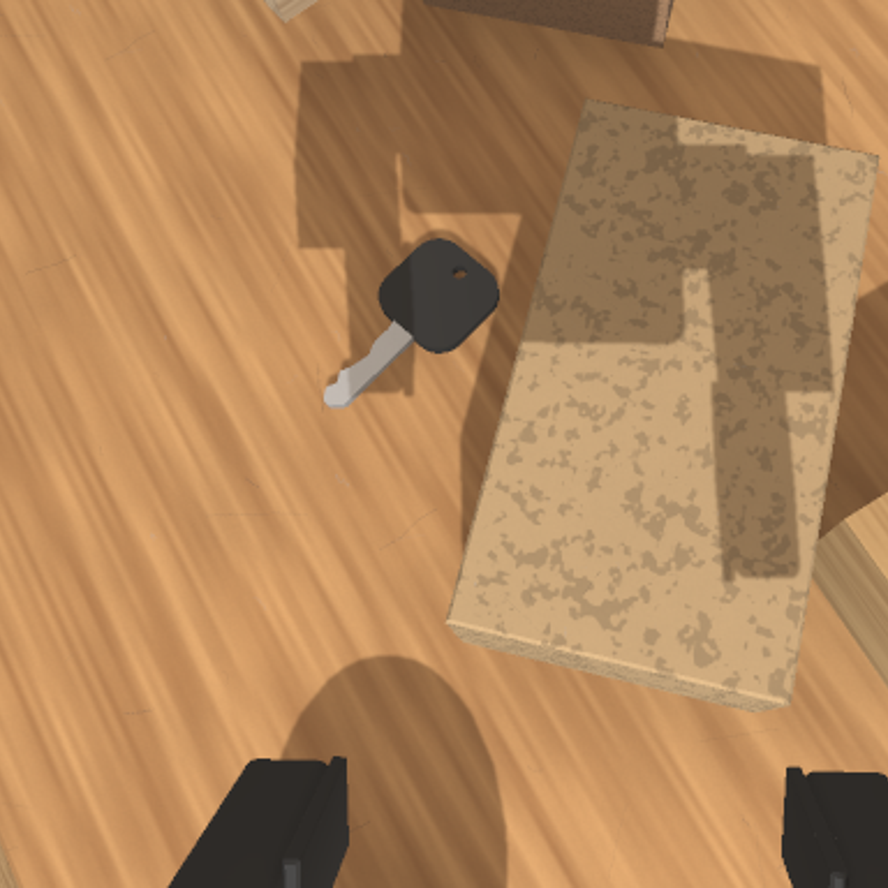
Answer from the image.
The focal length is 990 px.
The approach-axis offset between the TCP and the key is 12.5 cm.
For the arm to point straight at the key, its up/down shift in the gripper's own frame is 7.1 cm up.
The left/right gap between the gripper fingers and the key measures 4.0 cm to the left.
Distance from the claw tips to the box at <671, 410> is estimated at 9.3 cm.
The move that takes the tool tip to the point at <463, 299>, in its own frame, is 2.9 cm to the left, 7.4 cm up and 12.7 cm forward.
